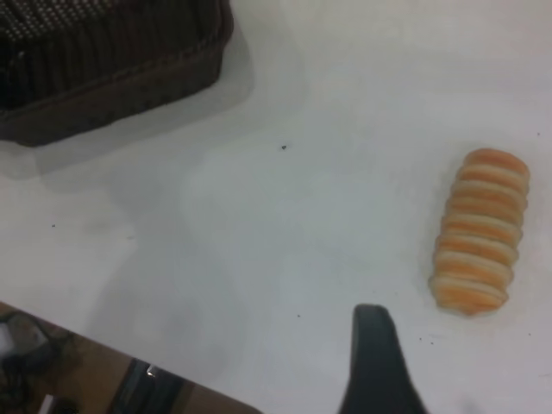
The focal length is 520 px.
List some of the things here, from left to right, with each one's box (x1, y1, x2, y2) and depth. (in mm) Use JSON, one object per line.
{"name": "dark brown basket", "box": [0, 0, 233, 147], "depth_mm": 592}
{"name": "bread roll", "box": [430, 148, 530, 316], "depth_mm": 430}

